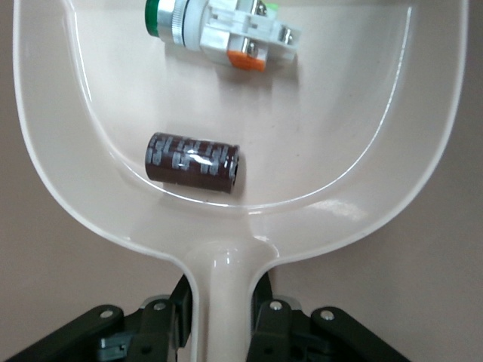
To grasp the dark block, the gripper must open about 3.0 cm.
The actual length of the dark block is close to 5.8 cm.
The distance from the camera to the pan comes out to 19.7 cm.
